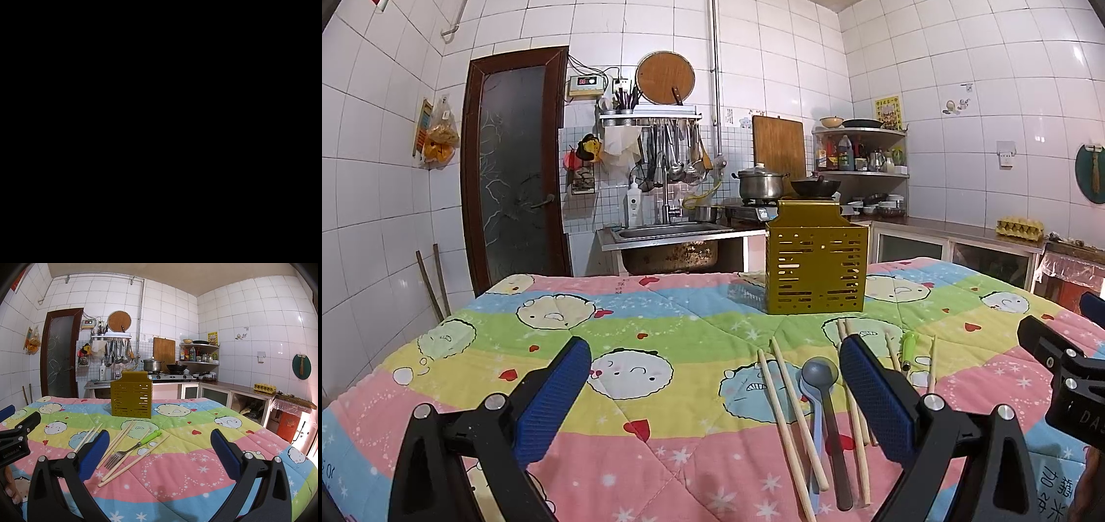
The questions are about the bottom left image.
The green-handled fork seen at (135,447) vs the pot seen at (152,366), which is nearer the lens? Of the green-handled fork seen at (135,447) and the pot seen at (152,366), the one in front from the camera's view is the green-handled fork.
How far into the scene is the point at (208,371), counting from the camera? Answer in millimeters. From the viewpoint of this photo, the point at (208,371) is 2201 mm away.
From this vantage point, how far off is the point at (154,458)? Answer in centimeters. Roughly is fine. The distance between the lens and the point at (154,458) is 23 cm.
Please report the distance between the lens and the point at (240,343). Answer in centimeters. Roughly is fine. The point at (240,343) lies at roughly 156 cm from the camera.
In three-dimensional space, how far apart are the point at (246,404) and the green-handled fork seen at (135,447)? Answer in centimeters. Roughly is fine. The point at (246,404) and the green-handled fork seen at (135,447) are 169 cm apart.
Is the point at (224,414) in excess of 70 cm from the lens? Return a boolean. False
